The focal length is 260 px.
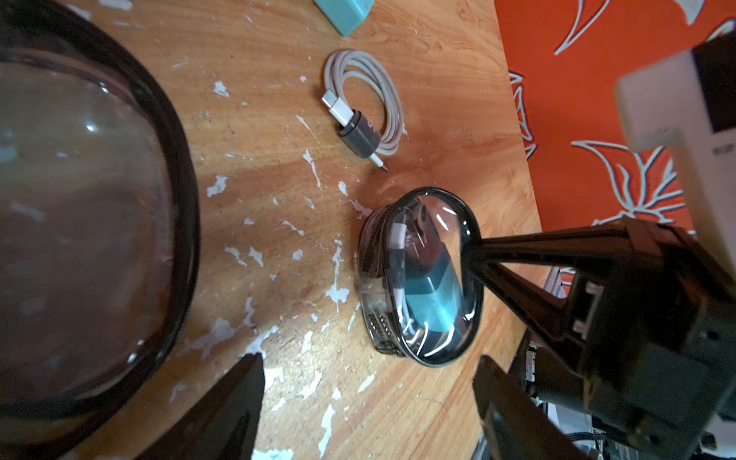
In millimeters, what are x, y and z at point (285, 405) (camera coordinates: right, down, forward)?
(-42, 83, 124)

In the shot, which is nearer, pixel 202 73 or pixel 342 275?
pixel 202 73

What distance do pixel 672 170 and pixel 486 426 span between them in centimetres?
59.8

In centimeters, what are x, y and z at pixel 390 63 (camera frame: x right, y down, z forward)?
(1.5, -12.7, 22.0)

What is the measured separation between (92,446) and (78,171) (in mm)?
84

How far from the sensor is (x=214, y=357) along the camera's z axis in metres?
0.11

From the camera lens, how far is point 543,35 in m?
0.50

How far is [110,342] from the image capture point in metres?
0.09

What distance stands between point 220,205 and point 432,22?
294 millimetres

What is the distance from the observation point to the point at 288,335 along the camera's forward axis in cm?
13.0

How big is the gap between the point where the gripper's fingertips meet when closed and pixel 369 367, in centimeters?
7.5

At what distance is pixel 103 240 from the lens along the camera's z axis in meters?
0.09

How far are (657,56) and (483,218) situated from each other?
41.9cm

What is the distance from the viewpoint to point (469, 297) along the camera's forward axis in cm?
17.3

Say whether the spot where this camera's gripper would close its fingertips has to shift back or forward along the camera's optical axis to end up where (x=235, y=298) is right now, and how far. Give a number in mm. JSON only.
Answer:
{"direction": "forward", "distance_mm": 20}

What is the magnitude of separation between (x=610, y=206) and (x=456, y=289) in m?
0.53

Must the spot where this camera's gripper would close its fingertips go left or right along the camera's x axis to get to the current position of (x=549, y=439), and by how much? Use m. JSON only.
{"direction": "right", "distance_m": 0.042}

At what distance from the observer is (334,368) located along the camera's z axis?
0.14m

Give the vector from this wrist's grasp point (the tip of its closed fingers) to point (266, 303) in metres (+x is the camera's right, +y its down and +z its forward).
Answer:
(-0.051, -0.014, 0.029)

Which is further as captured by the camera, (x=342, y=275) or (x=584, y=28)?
(x=584, y=28)

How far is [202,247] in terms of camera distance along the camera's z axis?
0.11m

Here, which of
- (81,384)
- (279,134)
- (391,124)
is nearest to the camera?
(81,384)

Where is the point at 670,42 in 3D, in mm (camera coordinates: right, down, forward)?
(468, -264, 402)

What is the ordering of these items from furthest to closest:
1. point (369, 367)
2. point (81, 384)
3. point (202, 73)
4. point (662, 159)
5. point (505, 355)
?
point (662, 159) → point (505, 355) → point (369, 367) → point (202, 73) → point (81, 384)

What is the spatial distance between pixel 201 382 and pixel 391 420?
0.395 ft

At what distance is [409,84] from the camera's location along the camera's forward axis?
23.7 cm

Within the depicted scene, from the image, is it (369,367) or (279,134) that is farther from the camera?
(369,367)
